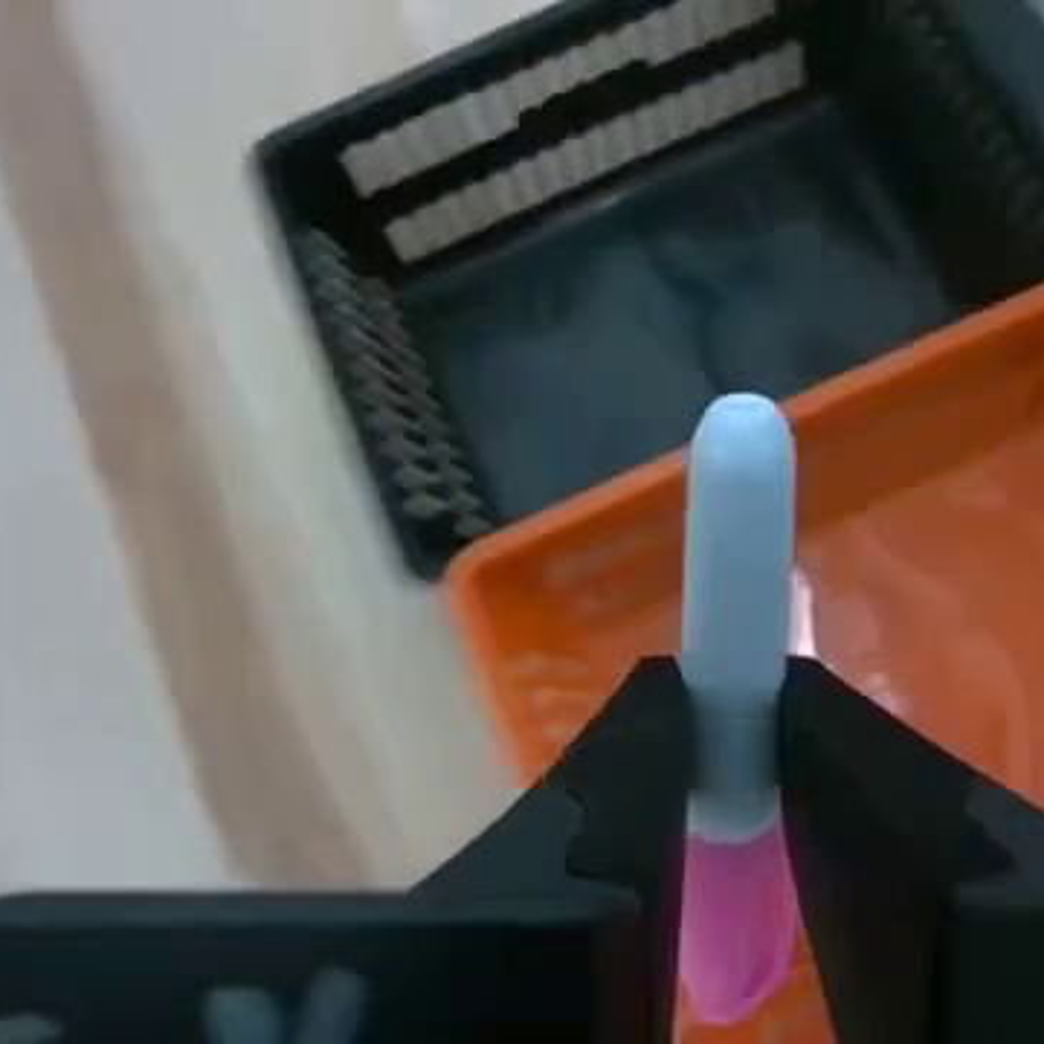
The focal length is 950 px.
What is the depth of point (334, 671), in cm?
22.9
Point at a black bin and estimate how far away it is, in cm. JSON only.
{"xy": [656, 207], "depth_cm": 25.3}
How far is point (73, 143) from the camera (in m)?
0.280
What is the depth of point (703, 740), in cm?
9.6
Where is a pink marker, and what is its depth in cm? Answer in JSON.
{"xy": [740, 459], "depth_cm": 9.3}
